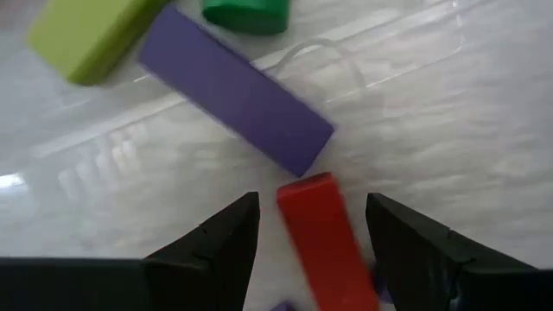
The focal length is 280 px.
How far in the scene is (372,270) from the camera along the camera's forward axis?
128 mm

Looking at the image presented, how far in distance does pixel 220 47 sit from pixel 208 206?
6.7cm

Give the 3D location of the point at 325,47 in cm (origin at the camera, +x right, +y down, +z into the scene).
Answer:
(1.9, -4.5, 11.3)

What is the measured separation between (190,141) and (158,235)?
1.82 inches

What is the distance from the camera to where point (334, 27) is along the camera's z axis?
11.1cm

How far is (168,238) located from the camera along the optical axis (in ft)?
0.417

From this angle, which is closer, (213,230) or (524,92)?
(213,230)

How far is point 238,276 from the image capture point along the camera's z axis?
7.8cm

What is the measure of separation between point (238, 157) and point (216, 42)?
46 millimetres

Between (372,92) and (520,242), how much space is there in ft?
0.316

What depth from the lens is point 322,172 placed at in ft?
0.397

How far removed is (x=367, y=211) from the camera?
0.102 meters

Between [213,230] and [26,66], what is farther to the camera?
[26,66]

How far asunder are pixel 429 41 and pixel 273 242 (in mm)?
107

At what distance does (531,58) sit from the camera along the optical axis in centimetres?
11.2

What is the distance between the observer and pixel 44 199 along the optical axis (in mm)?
125

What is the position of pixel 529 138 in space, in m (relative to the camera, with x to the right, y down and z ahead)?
(0.106, -0.008, 0.117)

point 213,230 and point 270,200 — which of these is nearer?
point 213,230

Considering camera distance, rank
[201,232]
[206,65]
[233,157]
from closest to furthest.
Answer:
[201,232], [206,65], [233,157]

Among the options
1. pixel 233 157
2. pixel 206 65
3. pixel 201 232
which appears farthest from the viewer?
pixel 233 157

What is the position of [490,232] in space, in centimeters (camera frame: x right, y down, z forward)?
(9.5, 3.3, 12.4)

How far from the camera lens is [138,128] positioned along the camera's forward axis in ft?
0.391

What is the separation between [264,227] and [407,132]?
7.4 centimetres
